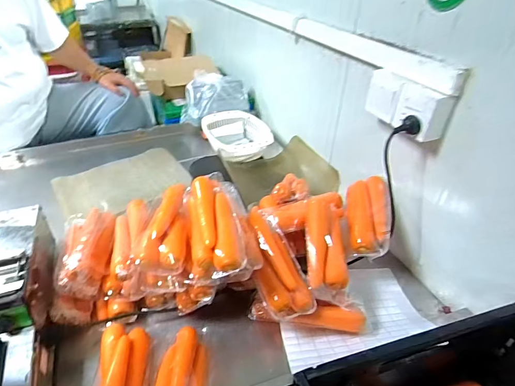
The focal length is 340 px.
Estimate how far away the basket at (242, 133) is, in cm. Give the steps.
Edges: (204, 136), (274, 136)
Real size ≈ 25.2 cm
Apparent size = 274 - 204 = 70 px
Distance from the camera = focal length · real size / apparent size = 340 · 25.2 / 70 = 122.4 cm
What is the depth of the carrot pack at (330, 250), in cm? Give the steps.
Edges: (323, 194), (332, 303)
Real size ≈ 23.3 cm
Apparent size = √((332 - 323)² + (303 - 194)²) = 109 px
Distance from the camera = focal length · real size / apparent size = 340 · 23.3 / 109 = 72.7 cm
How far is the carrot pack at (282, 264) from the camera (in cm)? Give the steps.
Edges: (251, 208), (302, 314)
Real size ≈ 23.6 cm
Apparent size = √((302 - 251)² + (314 - 208)²) = 118 px
Distance from the camera = focal length · real size / apparent size = 340 · 23.6 / 118 = 68.0 cm
